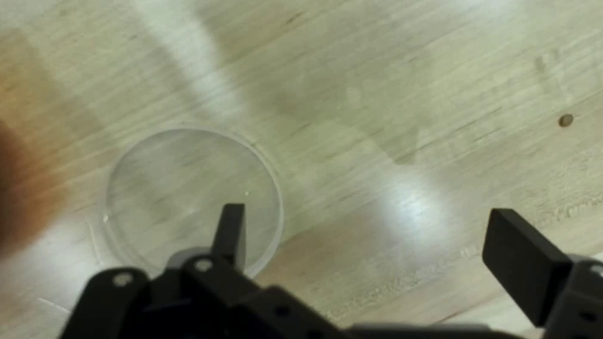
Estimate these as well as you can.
* **the point at (76, 80) to the point at (311, 280) straight line (cm):** 13.2
* **the point at (107, 99) distance from viewpoint (cm):** 17.3
* **how much farther the point at (311, 280) is than the point at (246, 77) (cm):** 3.2
* **farther object (the point at (76, 80) | the point at (155, 268)):** point at (155, 268)
* **camera depth of the point at (168, 258) (cm):** 19.5
